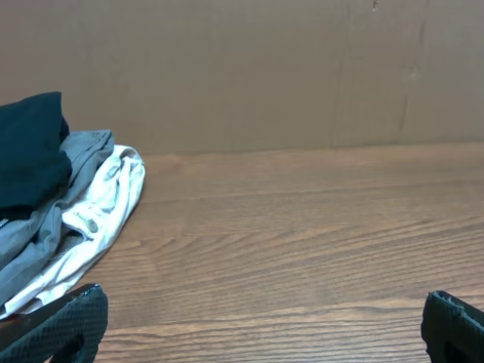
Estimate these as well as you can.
The grey-beige garment at (21, 257) lies roughly 0.30 metres from the fingertips.
Relative to my fingers, the black garment at (4, 165) is on my left.
The along-axis distance from the fingertips to the black garment at (4, 165) works out to 0.23 metres.
